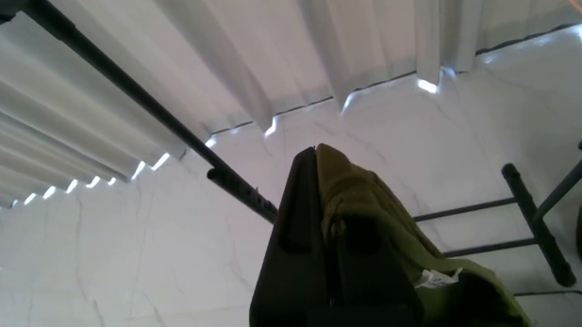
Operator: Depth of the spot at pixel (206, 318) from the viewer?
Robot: I'd say 124.7 centimetres.
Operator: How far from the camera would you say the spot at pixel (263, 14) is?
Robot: Its depth is about 112.1 centimetres.
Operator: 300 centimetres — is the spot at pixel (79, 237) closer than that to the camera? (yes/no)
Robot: yes
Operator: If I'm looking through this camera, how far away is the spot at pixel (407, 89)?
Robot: It's about 139.1 centimetres away.
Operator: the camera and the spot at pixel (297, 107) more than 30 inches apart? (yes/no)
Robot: yes
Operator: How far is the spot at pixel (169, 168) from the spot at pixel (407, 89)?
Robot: Close to 131.9 centimetres.
